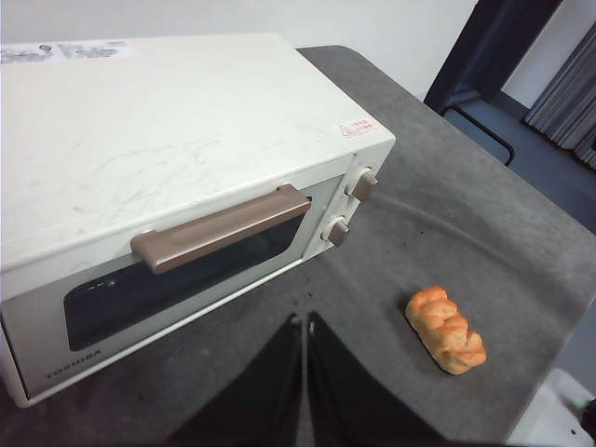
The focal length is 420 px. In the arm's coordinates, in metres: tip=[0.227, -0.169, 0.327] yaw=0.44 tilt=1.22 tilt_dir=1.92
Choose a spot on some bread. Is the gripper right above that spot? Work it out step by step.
Bread: at (445, 328)
Where the gripper would land: below the image
Gap right in the image ≈ 0.238 m
Gap up in the image ≈ 0.222 m
Image right, in the arm's axes = (cos(yaw), sin(yaw)) = (cos(0.44), sin(0.44)) = (0.905, 0.426)
Image up, in the arm's axes = (-sin(yaw), cos(yaw)) = (-0.426, 0.905)
Move = gap right × image right + gap up × image up = 0.238 × (0.905, 0.426) + 0.222 × (-0.426, 0.905) = (0.121, 0.302) m
Target = tip + move = (0.227, -0.169) + (0.121, 0.302) = (0.348, 0.133) m
Length of the move = √(0.121² + 0.302²) = 0.325 m
Lined up (within 0.02 m)? 0.325 ≥ 0.02, so no
